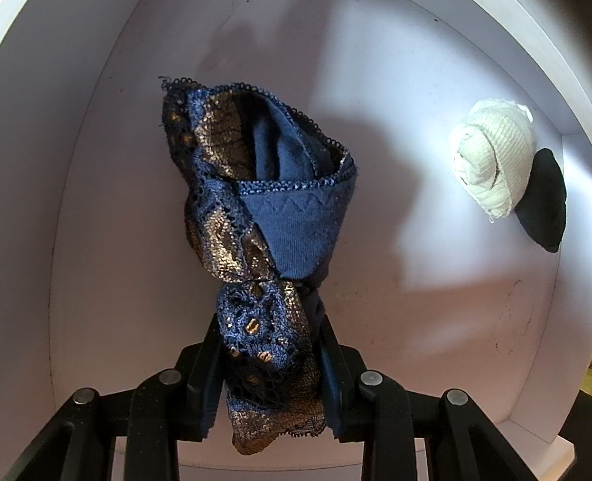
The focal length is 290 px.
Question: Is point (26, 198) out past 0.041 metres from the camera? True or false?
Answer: True.

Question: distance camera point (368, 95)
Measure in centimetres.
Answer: 14.0 centimetres.

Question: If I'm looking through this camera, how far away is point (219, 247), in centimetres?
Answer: 8.4 centimetres.

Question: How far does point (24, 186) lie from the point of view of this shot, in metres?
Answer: 0.088 metres.

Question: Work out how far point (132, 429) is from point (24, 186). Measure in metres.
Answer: 0.117 metres.

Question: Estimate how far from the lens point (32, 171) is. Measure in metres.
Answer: 0.090 metres.

